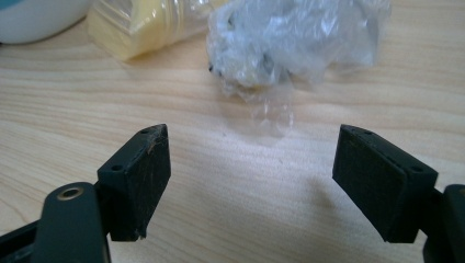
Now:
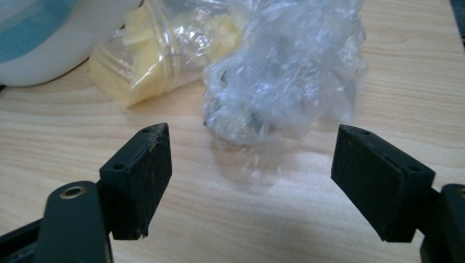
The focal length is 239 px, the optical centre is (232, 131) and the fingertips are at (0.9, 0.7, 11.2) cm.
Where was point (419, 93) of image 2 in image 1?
[446, 44]
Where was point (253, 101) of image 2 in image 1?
[264, 38]
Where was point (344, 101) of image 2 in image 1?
[366, 40]
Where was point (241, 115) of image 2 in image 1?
[250, 55]
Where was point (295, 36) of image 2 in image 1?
out of view
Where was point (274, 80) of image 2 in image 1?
[287, 11]
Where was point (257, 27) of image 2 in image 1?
out of view
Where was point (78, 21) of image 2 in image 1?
out of view
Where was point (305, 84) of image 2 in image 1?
[322, 14]
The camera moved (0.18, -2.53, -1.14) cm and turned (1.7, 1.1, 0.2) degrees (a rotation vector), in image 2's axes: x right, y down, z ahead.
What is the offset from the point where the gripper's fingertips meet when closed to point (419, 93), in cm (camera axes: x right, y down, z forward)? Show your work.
Match in image 1: (446, 44)
Lens distortion: small
Without the rotation = (446, 44) rotated by (-1.7, -1.1, -0.2) degrees = (435, 53)
Shift in y = 53 − 93 = -40 px
Pixels from centre = 53 − 131 = -78 px
Depth = (focal length × move down − pixels from centre × move ahead) ÷ shift = (239 × (-2.53) − (-78) × (-1.14)) ÷ (-40) = (-604.67 − 88.92) ÷ (-40) = -693.59 ÷ (-40) = 17.3 cm
Right of the camera ≈ 13.7 cm
Down from the camera ≈ -2.8 cm
From the fingertips = (right, down, depth) − fingertips = (13.7, -2.8, 17.3) − (0.9, 0.7, 11.2) = (12.8, -3.5, 6.1) cm
Between the fingers? no
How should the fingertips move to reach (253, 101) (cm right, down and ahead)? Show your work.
Match in image 1: (264, 38)
Lens distortion: small
Without the rotation = (264, 38) rotated by (-1.7, -1.1, -0.2) degrees = (259, 46)
Shift in y = 46 − 101 = -55 px
Pixels from centre = 46 − 131 = -85 px
Depth = (focal length × move down − pixels from centre × move ahead) ÷ shift = (239 × (-2.53) − (-85) × (-1.14)) ÷ (-55) = (-604.67 − 96.9) ÷ (-55) = -701.57 ÷ (-55) = 12.8 cm
Right of the camera = (x − centre x) × depth ÷ focal length = (253 − 232) × 12.8 ÷ 239 = 1.1 cm
Down from the camera = (y − centre y) × depth ÷ focal length = (101 − 131) × 12.8 ÷ 239 = -1.6 cm
From the fingertips = (right, down, depth) − fingertips = (1.1, -1.6, 12.8) − (0.9, 0.7, 11.2) = (0.2, -2.3, 1.6) cm
Between the fingers? no
